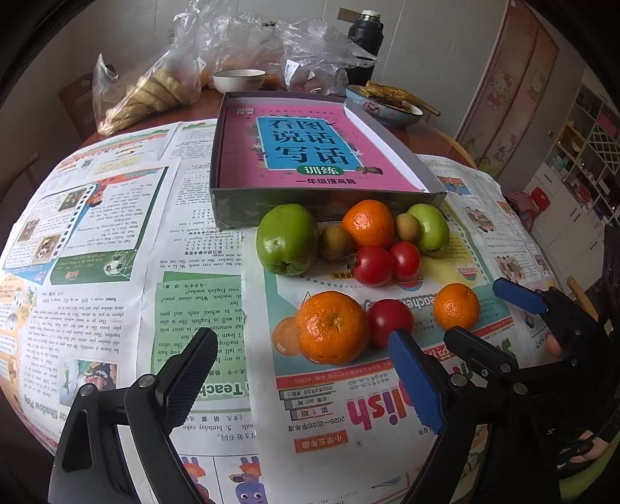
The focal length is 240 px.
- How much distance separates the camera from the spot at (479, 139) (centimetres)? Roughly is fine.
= 132
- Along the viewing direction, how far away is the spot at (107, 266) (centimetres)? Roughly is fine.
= 14
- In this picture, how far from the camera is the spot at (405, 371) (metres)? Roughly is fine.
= 0.09
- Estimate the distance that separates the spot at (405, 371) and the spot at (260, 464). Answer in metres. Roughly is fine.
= 0.09
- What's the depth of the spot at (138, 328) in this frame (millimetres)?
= 126
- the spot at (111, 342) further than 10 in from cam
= No
